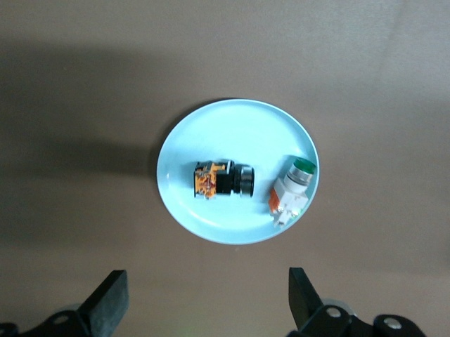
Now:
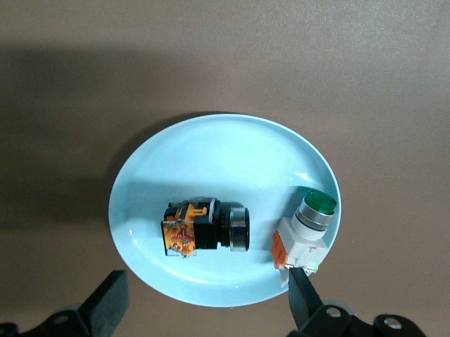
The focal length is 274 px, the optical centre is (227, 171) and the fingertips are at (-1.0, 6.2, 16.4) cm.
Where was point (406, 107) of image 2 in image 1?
[367, 102]
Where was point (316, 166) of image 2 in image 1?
[303, 141]
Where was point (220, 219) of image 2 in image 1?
[234, 173]
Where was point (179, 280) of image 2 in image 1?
[199, 222]
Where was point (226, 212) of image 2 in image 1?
[238, 169]
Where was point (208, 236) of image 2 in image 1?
[225, 184]
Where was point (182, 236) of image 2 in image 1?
[207, 183]
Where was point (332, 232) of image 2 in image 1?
[312, 189]
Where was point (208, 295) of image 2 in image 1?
[220, 235]
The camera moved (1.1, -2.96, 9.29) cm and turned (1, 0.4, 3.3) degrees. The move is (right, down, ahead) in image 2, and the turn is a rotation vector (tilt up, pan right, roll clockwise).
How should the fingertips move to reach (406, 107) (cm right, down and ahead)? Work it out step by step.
In image 1: (367, 102)
Lens distortion: small
Corrected for the turn = (367, 102) rotated by (-1, -0.4, -3.3) degrees = (360, 99)
Shift in x = 360 − 406 = -46 px
Pixels from centre = 360 − 227 = 133 px
Depth = (focal length × move right − pixels from centre × move ahead) / shift = (274 × 1.1 − 133 × 9.29) / (-46) = (301.4 − 1235.57) / (-46) = -934.17 / (-46) = 20.3 cm
Right of the camera ≈ 13.4 cm
Down from the camera ≈ -4.9 cm
Offset = (right, down, depth) − fingertips = (13.4, -4.9, 20.3) − (-1.0, 6.2, 16.4) = (14.4, -11.1, 3.9) cm
Would the fingertips close on that exact spot? no
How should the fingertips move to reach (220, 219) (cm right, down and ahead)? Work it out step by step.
In image 1: (234, 173)
Lens distortion: small
Corrected for the turn = (234, 173) rotated by (-1, -0.4, -3.3) degrees = (232, 177)
Shift in y = 177 − 219 = -42 px
Pixels from centre = 177 − 171 = 6 px
Depth = (focal length × move down − pixels from centre × move ahead) / shift = (274 × (-2.96) − 6 × 9.29) / (-42) = (-811.04 − 55.74) / (-42) = -866.78 / (-42) = 20.6 cm
Right of the camera = (x − centre x) × depth / focal length = (220 − 227) × 20.6 / 274 = -0.5 cm
Down from the camera = (y − centre y) × depth / focal length = (219 − 171) × 20.6 / 274 = 3.6 cm
Offset = (right, down, depth) − fingertips = (-0.5, 3.6, 20.6) − (-1.0, 6.2, 16.4) = (0.5, -2.6, 4.2) cm
Would the fingertips close on that exact spot? no
